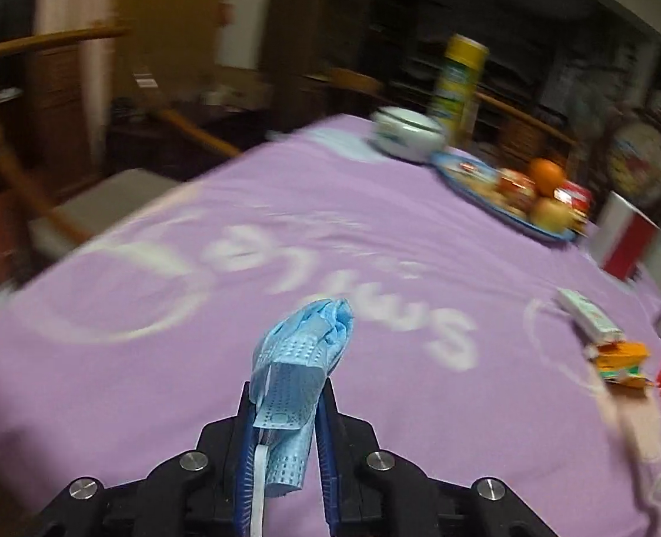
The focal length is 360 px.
**Depth-wise, how much farther is the surface at (172, 22) than the surface at (521, 212)? Reply in plain English.**
Depth difference is 40.8 in.

**what is distance of the surface at (247, 190) to the camera
Reply in plain English.**
That's 15.7 in.

**What's the range from the camera to the surface at (361, 224)? Reply in plain English.**
The surface at (361, 224) sits about 15.8 in away.

**What's the distance from my viewpoint to the surface at (512, 123)? Reply in plain English.**
52.6 in or so.

